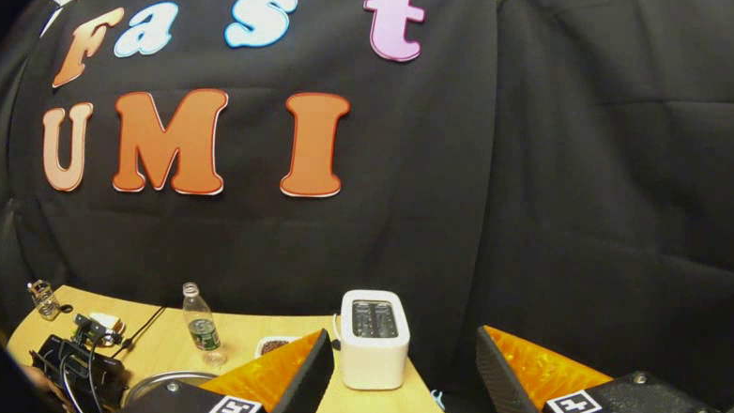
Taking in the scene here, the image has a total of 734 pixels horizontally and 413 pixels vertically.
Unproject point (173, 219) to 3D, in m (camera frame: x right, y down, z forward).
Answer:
(-0.544, 0.030, 0.742)

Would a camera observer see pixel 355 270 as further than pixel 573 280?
Yes

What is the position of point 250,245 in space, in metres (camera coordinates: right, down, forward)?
(-0.331, 0.119, 0.825)

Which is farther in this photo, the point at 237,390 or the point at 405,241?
the point at 405,241

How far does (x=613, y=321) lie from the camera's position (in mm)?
526

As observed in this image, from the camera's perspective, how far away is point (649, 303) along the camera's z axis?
1.431 ft

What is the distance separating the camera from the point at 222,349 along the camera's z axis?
51.7 cm

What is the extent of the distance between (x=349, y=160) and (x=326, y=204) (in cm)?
15.1

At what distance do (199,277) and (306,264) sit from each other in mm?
338

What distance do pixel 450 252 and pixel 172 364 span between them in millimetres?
893

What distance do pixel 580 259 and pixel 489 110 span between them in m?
0.585

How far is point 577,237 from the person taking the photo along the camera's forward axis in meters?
0.669

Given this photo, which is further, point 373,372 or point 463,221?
point 463,221

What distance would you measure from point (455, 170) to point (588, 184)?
41.1 cm

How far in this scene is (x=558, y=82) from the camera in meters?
0.693

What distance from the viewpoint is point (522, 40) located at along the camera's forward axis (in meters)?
0.792

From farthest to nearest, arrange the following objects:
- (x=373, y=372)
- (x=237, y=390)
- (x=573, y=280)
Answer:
(x=573, y=280)
(x=373, y=372)
(x=237, y=390)

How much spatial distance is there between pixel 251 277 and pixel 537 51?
117.6 centimetres

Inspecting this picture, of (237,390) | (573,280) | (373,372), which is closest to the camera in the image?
(237,390)

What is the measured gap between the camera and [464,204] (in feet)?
3.159

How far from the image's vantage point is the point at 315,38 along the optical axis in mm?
705

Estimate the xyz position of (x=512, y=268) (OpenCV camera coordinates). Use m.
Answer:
(0.473, 0.227, 0.915)

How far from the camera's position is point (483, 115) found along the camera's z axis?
0.897 metres
